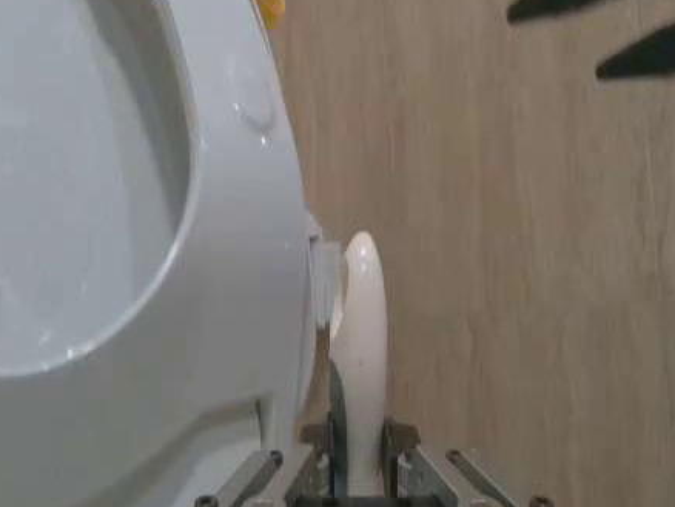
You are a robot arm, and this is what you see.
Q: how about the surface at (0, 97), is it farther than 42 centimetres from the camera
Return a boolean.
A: False
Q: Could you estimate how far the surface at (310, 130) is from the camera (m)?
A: 0.753 metres
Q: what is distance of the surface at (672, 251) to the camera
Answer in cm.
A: 43.7 centimetres
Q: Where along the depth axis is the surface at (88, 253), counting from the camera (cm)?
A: 31.5 centimetres
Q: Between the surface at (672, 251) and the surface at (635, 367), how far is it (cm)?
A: 8.3 centimetres
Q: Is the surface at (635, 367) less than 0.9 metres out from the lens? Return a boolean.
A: True
